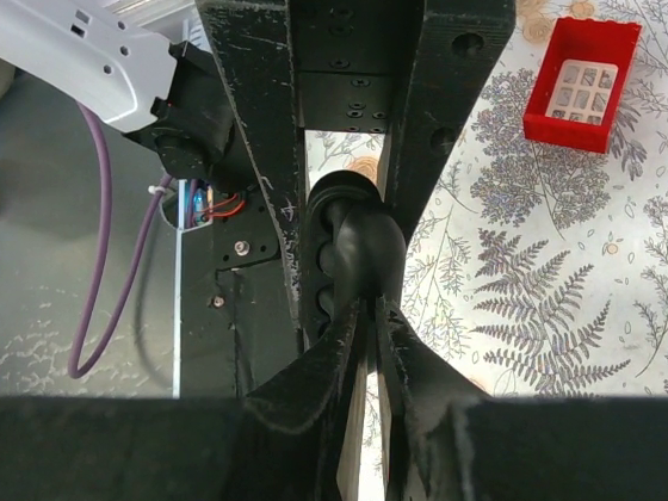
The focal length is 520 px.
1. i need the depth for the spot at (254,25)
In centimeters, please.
I'd estimate 12.0 cm.
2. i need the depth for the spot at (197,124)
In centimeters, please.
I'd estimate 39.6 cm.
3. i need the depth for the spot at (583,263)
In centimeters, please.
I'd estimate 37.2 cm.
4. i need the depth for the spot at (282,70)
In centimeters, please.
I'd estimate 13.3 cm.
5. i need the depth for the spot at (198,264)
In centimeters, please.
I'd estimate 51.3 cm.
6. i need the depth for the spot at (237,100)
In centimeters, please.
I'd estimate 14.2 cm.
